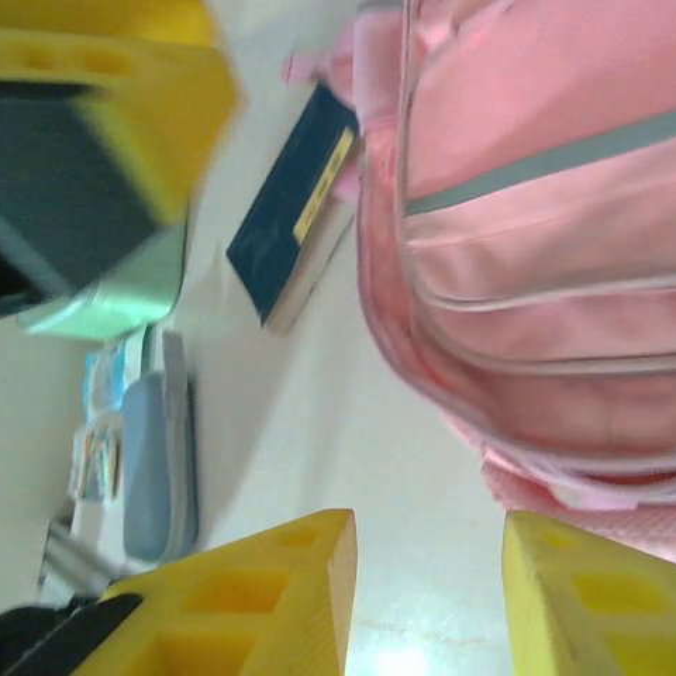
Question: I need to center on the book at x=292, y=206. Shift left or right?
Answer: left

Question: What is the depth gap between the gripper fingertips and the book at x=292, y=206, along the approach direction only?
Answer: ~396 millimetres

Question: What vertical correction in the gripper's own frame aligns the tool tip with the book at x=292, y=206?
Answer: down 38 millimetres

